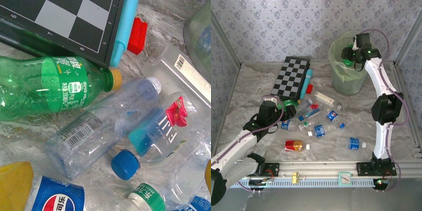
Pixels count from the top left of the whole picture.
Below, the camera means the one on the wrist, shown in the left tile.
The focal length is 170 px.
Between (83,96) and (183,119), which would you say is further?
(183,119)

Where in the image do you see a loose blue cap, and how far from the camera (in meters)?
[125, 164], 0.195 meters

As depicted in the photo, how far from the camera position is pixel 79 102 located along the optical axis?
7.46 inches

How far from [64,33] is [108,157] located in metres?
0.169

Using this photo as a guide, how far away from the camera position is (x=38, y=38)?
0.649ft

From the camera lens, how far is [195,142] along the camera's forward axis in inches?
9.39

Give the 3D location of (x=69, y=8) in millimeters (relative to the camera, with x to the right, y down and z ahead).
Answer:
(-47, -127, 227)

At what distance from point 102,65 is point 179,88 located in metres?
0.141

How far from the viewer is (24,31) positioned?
0.627 ft

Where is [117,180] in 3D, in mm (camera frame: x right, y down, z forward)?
(16, 100, 228)

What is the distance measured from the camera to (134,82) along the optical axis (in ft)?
0.765

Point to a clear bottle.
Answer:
(96,132)

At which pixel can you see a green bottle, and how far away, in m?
(39, 88), 0.161 m

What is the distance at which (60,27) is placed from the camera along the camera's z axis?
0.212 metres

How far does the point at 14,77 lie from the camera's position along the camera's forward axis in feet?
0.499

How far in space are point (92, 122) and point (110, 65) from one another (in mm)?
118

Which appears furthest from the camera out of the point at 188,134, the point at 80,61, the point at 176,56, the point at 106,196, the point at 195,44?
the point at 195,44

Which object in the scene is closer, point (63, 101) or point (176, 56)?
point (63, 101)

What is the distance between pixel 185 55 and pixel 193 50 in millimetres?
21

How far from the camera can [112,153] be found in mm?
237
